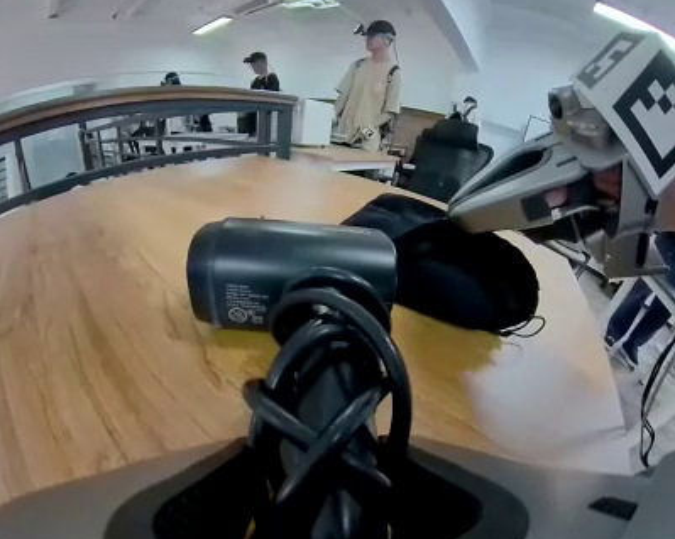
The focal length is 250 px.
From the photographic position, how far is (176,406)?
4.12 inches

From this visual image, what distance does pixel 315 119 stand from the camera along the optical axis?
142.2cm

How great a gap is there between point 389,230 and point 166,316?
0.903 ft

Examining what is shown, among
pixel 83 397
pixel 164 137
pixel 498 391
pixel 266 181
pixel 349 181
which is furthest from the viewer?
pixel 164 137

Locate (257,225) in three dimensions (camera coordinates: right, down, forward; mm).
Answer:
(-40, -23, 128)

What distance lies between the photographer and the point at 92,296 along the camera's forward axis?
0.159 metres

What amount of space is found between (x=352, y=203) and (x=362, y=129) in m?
1.703

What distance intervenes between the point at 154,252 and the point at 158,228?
0.068m

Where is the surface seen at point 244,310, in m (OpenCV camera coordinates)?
(-0.046, 0.019, 0.120)

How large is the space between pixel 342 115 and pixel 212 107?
4.605 feet

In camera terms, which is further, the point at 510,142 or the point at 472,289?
the point at 510,142

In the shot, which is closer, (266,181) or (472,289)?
(472,289)

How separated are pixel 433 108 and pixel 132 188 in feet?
14.704

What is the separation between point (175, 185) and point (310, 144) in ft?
3.891

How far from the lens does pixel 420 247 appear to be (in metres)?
0.217

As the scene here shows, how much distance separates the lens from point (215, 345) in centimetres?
14.5

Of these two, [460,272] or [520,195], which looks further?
[460,272]

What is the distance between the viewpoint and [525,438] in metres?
0.121

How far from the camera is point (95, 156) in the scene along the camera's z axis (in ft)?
11.273

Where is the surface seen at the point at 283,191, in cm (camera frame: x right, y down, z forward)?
(-10.0, -14.9, 47.7)

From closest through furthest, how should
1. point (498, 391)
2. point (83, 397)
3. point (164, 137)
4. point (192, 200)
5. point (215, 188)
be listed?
point (83, 397) → point (498, 391) → point (192, 200) → point (215, 188) → point (164, 137)

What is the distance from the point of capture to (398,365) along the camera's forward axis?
0.269 feet

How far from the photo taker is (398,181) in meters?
4.228
